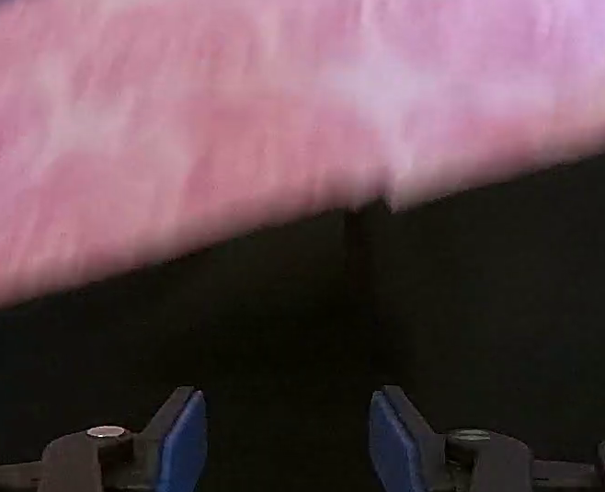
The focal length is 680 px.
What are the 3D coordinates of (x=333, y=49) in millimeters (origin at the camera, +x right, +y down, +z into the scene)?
(15, -98, 334)

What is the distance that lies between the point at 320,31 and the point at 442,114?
9.5 cm

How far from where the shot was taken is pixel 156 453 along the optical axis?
0.317 ft

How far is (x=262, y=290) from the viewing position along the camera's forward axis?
0.239 metres

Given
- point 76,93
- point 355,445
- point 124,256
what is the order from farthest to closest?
point 76,93 > point 124,256 > point 355,445

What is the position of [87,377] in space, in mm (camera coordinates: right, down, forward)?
(-74, 45, 228)

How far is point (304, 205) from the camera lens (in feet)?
0.869

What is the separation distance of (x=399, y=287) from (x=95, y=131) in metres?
0.180

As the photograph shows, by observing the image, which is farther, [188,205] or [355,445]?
[188,205]

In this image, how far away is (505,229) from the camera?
23.5 cm

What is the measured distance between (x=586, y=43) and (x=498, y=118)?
0.245 ft

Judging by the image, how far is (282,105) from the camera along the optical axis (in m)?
0.311

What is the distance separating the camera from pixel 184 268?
25.4 centimetres

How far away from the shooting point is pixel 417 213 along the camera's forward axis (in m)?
0.249

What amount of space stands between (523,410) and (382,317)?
56 mm

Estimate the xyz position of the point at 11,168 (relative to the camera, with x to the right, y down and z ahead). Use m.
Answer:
(-0.144, -0.039, 0.321)

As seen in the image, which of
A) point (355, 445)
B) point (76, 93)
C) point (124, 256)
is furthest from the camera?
point (76, 93)

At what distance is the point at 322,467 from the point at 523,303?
0.082 m

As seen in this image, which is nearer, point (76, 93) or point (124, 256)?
point (124, 256)

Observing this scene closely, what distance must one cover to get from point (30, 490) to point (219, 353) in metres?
0.143

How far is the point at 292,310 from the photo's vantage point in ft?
0.760

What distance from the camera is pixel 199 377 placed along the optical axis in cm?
22.1
